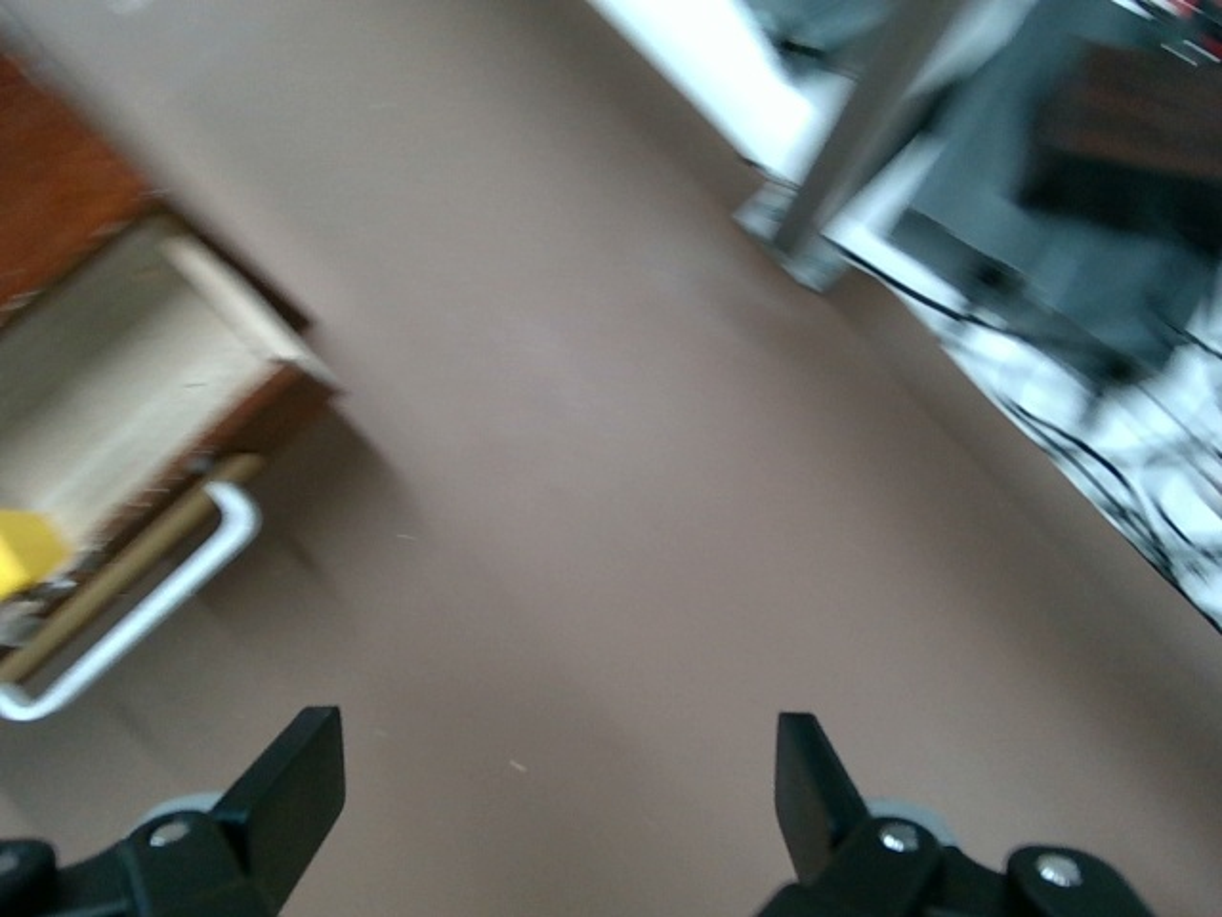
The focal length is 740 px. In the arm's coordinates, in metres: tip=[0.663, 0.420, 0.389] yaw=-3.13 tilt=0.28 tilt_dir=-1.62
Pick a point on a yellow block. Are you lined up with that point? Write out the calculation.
Yellow block: at (31, 545)
Spot straight below the gripper: (589, 627)
Gap right in the image ≈ -0.292 m
Gap up in the image ≈ 0.057 m
Image right, in the arm's axes = (cos(yaw), sin(yaw)) = (cos(-3.13), sin(-3.13)) = (-1.000, -0.012)
Image up, in the arm's axes = (-sin(yaw), cos(yaw)) = (0.012, -1.000)
Move = gap right × image right + gap up × image up = -0.292 × (-1.000, -0.012) + 0.057 × (0.012, -1.000) = (0.293, -0.053) m
Target = tip + move = (0.663, 0.420) + (0.293, -0.053) = (0.956, 0.367) m
Length of the move = √(0.293² + (-0.053)²) = 0.298 m
Lined up (within 0.02 m)? 0.298 ≥ 0.02, so no
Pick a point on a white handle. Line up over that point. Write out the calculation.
White handle: at (239, 514)
Spot straight below the gripper: (589, 627)
Gap right in the image ≈ -0.191 m
Gap up in the image ≈ 0.073 m
Image right, in the arm's axes = (cos(yaw), sin(yaw)) = (cos(-3.13), sin(-3.13)) = (-1.000, -0.012)
Image up, in the arm's axes = (-sin(yaw), cos(yaw)) = (0.012, -1.000)
Move = gap right × image right + gap up × image up = -0.191 × (-1.000, -0.012) + 0.073 × (0.012, -1.000) = (0.192, -0.071) m
Target = tip + move = (0.663, 0.420) + (0.192, -0.071) = (0.855, 0.349) m
Length of the move = √(0.192² + (-0.071)²) = 0.205 m
Lined up before the move (within 0.02 m)? 0.205 ≥ 0.02, so no
